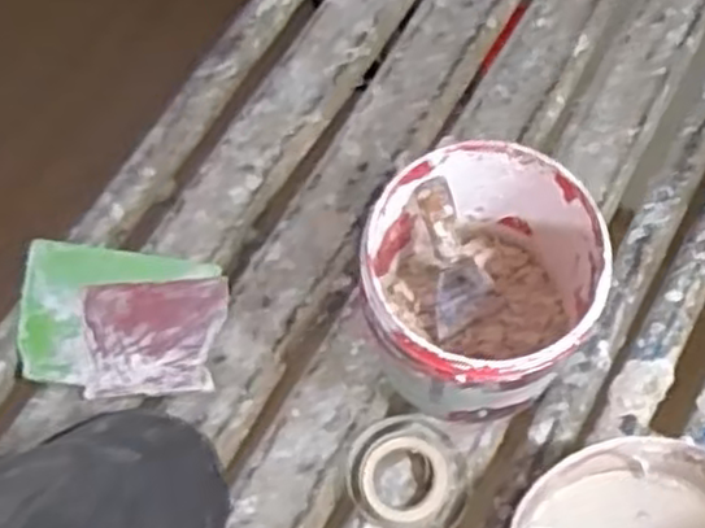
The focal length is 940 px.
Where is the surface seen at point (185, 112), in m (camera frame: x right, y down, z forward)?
(-0.160, -0.148, 0.945)

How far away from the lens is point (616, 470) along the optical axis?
739 mm

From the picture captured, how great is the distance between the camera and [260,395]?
2.717 ft

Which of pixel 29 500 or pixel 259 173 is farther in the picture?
pixel 259 173

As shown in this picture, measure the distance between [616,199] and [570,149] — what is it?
0.071 m

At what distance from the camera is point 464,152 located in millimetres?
706

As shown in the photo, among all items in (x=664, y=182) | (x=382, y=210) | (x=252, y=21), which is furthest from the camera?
(x=252, y=21)

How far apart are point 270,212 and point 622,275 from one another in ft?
1.094

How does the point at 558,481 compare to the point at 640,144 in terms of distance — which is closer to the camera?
the point at 558,481

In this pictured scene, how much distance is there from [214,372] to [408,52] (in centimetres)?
37.9

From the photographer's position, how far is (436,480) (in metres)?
0.763

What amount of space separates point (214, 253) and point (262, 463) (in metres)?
0.207

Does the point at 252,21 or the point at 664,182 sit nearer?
the point at 664,182

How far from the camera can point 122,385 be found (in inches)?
32.63

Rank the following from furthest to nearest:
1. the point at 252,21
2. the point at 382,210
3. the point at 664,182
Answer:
the point at 252,21, the point at 664,182, the point at 382,210

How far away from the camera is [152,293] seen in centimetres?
86.0

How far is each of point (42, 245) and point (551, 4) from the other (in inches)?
21.64

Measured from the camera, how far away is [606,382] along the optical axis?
80.1 cm

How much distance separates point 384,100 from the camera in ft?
3.062

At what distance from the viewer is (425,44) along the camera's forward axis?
3.173 feet

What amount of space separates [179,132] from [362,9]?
8.84 inches

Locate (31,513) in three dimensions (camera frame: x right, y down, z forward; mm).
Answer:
(-192, 151, 598)

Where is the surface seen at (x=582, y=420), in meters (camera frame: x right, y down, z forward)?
(0.198, 0.136, 0.790)
